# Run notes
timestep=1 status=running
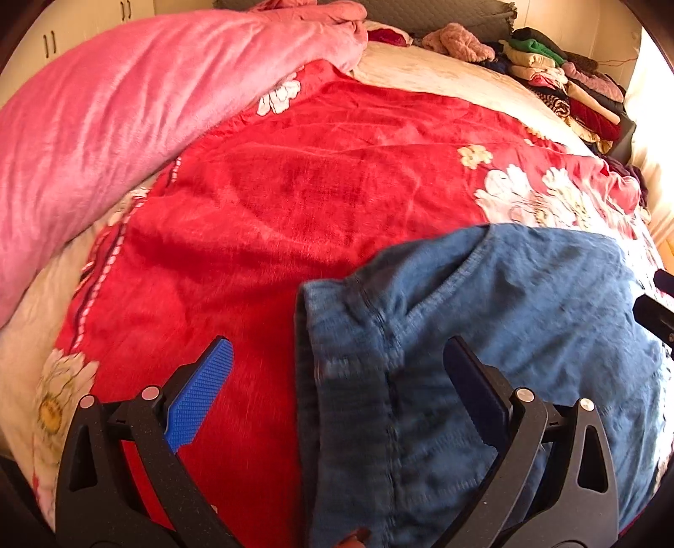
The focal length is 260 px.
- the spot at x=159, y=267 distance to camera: 158 millimetres
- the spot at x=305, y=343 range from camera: 131 millimetres
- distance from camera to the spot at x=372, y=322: 123 millimetres
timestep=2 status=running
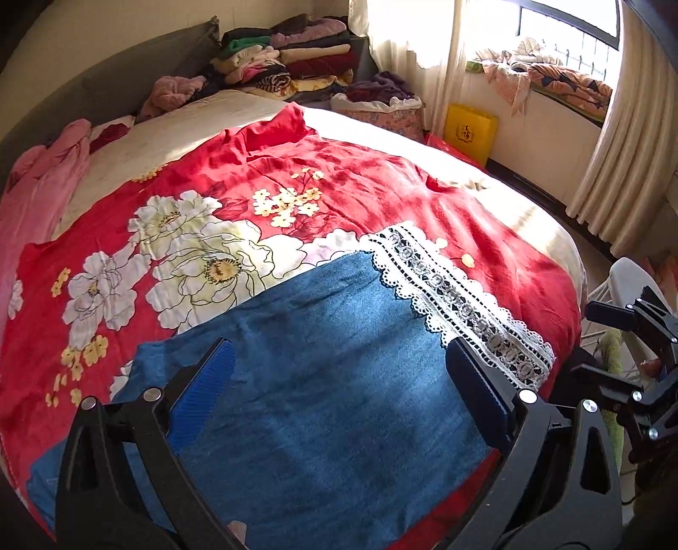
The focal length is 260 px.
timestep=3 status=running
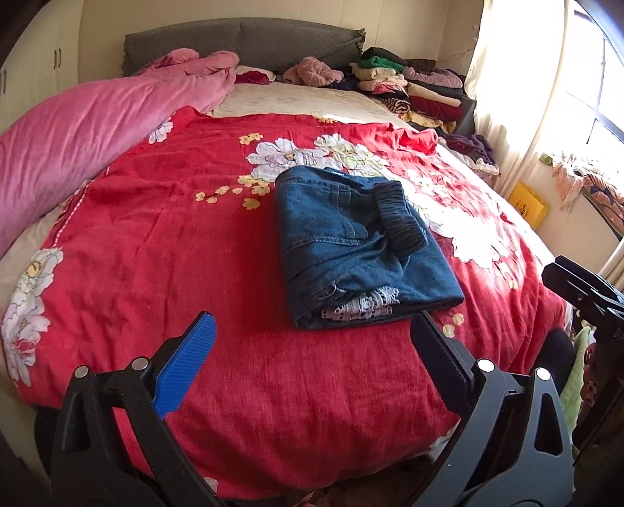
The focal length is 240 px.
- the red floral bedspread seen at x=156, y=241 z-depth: 234 millimetres
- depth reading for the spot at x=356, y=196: 263 millimetres
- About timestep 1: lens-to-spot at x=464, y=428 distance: 99 millimetres
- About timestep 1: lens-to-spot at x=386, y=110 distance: 299 millimetres
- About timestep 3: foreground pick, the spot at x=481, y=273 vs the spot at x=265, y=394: the spot at x=265, y=394
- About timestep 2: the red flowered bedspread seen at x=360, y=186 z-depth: 338 millimetres
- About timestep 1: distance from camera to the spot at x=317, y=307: 127 millimetres
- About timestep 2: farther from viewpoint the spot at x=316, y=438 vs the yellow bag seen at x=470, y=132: the yellow bag seen at x=470, y=132
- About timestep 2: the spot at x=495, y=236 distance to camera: 273 millimetres
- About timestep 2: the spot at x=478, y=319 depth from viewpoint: 198 millimetres
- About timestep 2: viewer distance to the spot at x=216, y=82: 1233 millimetres
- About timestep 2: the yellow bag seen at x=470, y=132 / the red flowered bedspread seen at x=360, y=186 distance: 1359 millimetres
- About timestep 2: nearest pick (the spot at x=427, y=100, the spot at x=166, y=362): the spot at x=166, y=362
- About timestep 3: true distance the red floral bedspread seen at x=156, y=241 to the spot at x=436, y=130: 2027 millimetres
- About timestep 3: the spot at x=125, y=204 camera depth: 274 millimetres
